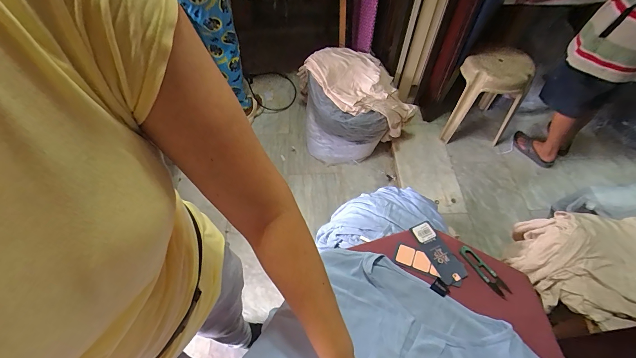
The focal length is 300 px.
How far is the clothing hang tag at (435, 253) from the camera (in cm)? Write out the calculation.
Edges: (400, 243), (460, 284)
True size: about 13.4 cm
Size in the image = sqrt((460 - 400)^2 + (284 - 243)^2) = 73 px
Distance = focal length * true size / size in the image = 300 * 13.4 / 73 = 55.1 cm
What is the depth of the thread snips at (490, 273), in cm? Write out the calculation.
Edges: (462, 246), (510, 293)
True size: about 11.7 cm
Size in the image = sqrt((510 - 462)^2 + (293 - 246)^2) = 67 px
Distance = focal length * true size / size in the image = 300 * 11.7 / 67 = 52.4 cm
